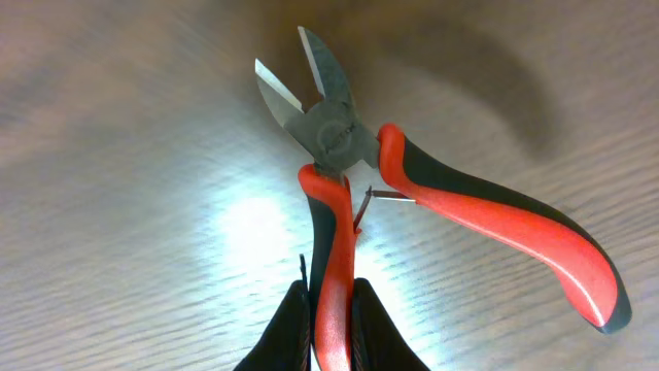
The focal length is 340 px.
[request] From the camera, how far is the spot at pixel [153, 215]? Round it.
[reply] 5 inches
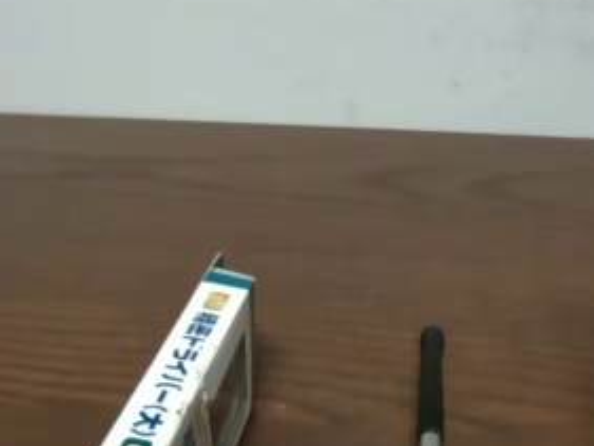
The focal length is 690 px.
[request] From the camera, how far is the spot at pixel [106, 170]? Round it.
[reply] 22 inches
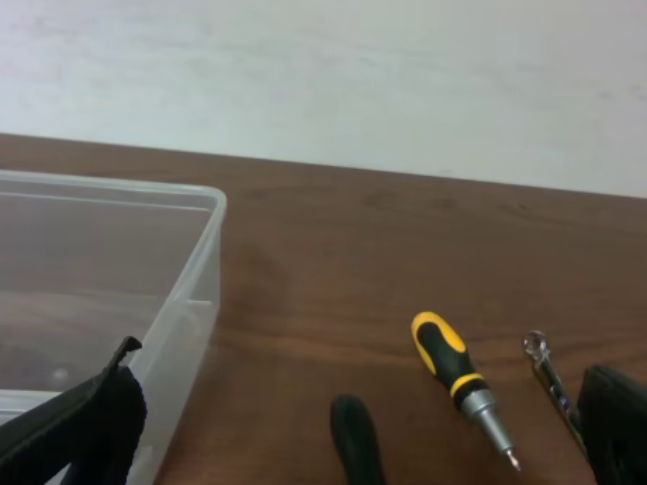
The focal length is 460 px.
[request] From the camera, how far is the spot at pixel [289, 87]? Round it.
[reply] 22 inches
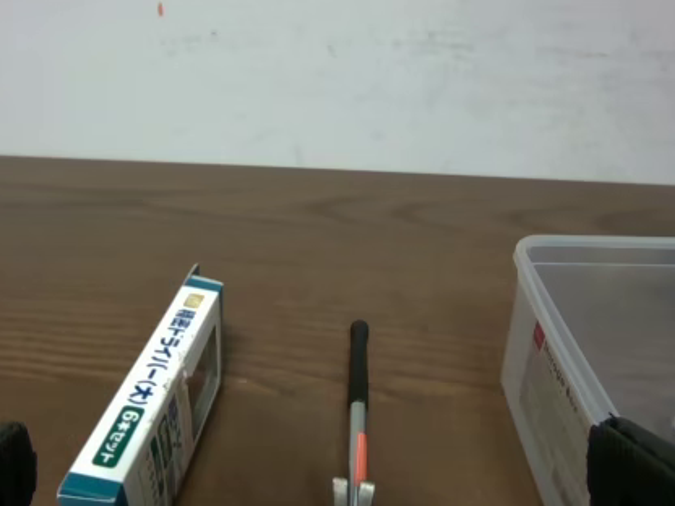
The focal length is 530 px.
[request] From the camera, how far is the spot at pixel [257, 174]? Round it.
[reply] 24 inches
